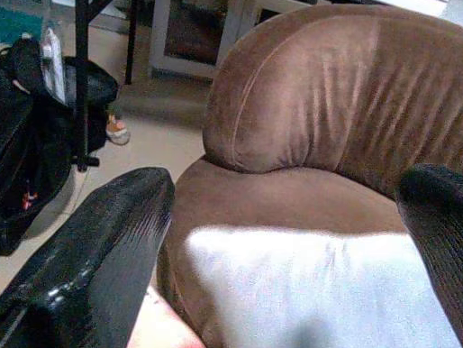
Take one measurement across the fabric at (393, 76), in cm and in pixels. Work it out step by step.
Actual size ≈ 39.6 cm
Edges: (372, 188), (406, 11)
Apparent size = √((406 - 372)² + (188 - 11)²) = 180 px
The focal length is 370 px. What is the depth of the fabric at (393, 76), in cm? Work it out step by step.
Depth = focal length × actual size / apparent size = 370 × 39.6 / 180 = 81.4 cm
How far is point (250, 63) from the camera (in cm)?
67.7
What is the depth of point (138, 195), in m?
0.081
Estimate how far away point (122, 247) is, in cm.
7.1
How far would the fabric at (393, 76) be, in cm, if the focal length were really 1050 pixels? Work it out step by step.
Depth = focal length × actual size / apparent size = 1050 × 39.6 / 180 = 231.0 cm
